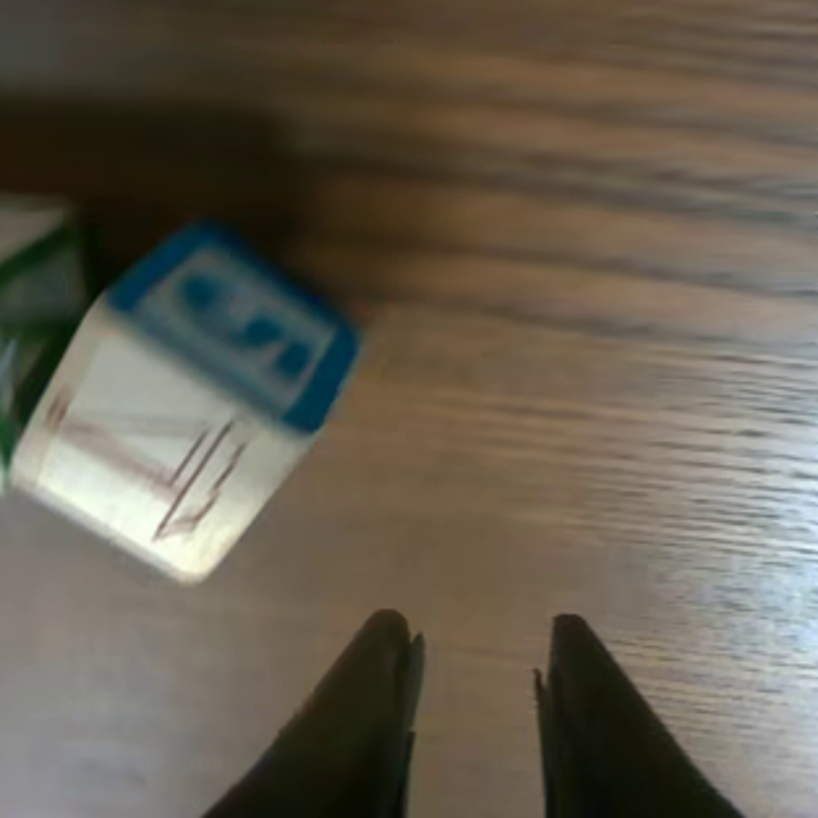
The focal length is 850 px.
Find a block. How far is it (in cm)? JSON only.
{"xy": [199, 377], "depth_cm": 10.0}
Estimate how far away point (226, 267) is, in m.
0.114
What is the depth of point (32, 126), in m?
0.118
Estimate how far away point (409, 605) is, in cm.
15.2
